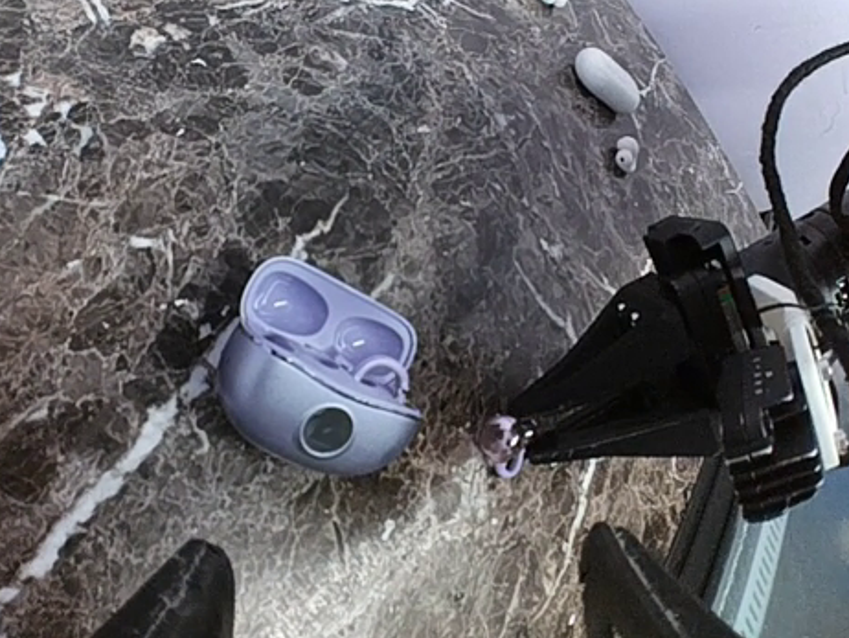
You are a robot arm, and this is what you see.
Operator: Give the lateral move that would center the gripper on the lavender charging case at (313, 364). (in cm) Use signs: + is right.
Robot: -2.5
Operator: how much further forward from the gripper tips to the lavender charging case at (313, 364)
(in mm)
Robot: 75
